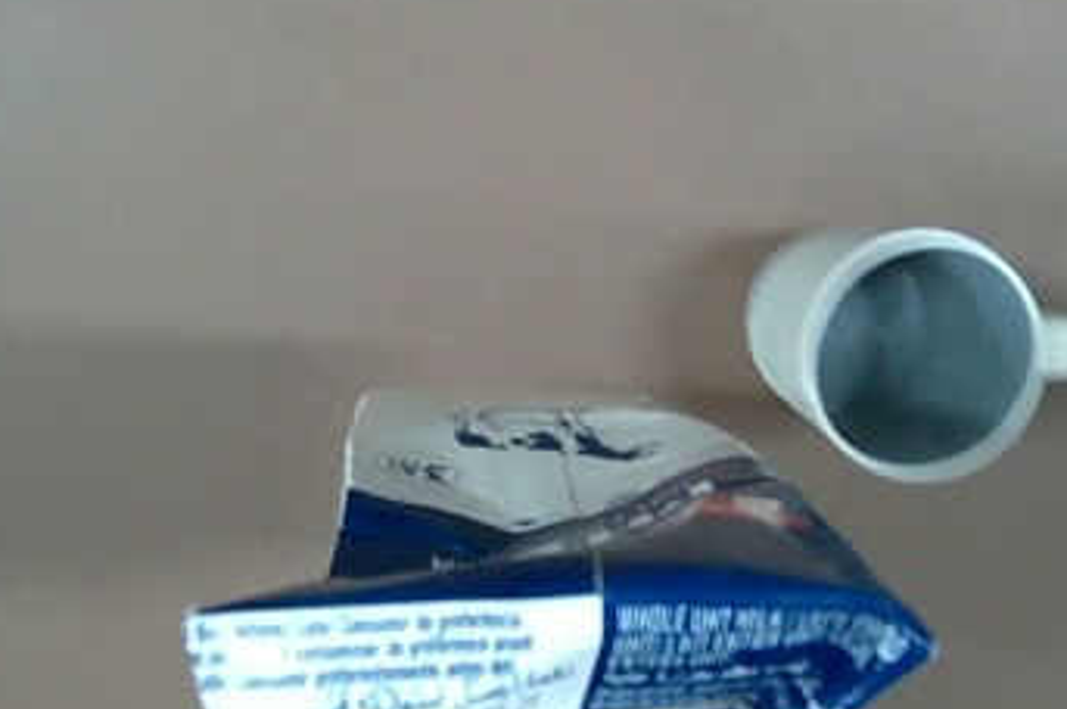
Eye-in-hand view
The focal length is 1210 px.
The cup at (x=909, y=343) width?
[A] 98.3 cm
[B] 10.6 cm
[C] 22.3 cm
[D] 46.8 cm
[B] 10.6 cm

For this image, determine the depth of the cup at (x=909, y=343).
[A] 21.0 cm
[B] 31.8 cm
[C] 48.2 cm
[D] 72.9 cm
[C] 48.2 cm

